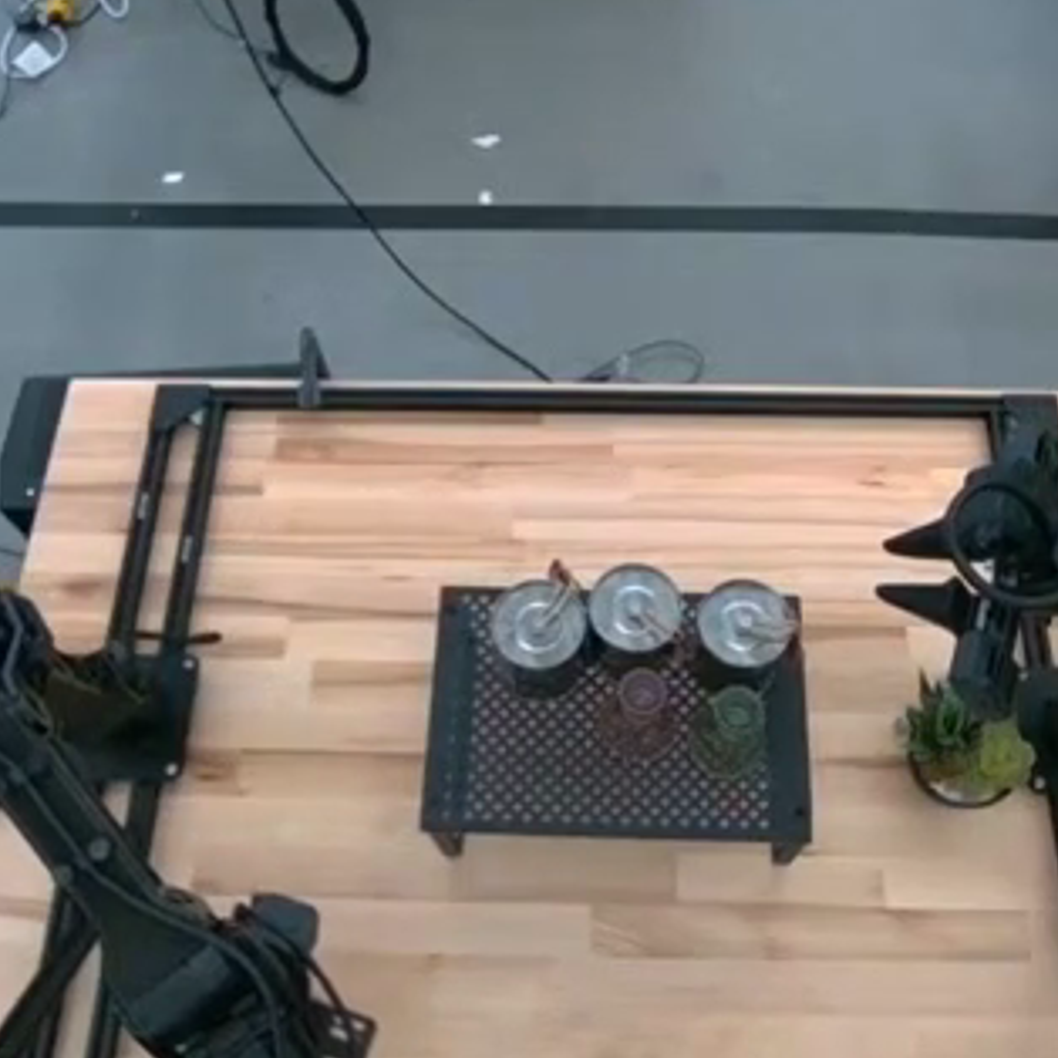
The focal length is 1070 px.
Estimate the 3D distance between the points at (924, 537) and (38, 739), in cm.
54.6
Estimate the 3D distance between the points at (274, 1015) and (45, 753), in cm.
20.9
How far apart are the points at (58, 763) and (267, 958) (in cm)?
16.9
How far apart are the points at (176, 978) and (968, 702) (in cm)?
47.5
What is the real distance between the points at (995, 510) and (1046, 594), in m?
0.07
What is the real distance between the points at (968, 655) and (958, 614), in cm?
3.7
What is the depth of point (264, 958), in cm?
64.4
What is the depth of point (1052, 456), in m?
0.65
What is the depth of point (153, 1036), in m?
0.60
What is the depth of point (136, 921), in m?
0.61
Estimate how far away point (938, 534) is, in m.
0.68
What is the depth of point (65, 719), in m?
0.87
